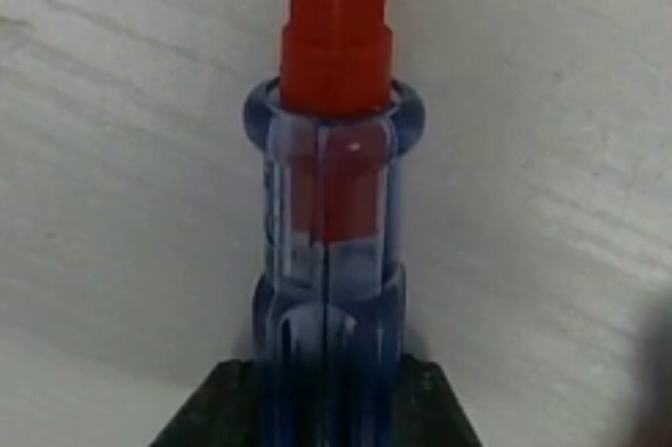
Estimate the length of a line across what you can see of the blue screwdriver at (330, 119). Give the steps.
True size: about 2.0 cm
Edge pixels: (245, 119), (423, 119)
Size in pixels = 423 - 245 = 178 px
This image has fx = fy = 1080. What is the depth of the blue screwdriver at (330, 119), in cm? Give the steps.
Distance from the camera = focal length * true size / size in pixels = 1080 * 2.0 / 178 = 12.1 cm
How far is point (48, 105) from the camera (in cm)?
13.4
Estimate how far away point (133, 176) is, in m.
0.14
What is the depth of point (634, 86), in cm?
13.0
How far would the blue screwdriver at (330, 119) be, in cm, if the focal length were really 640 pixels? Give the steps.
Distance from the camera = focal length * true size / size in pixels = 640 * 2.0 / 178 = 7.2 cm
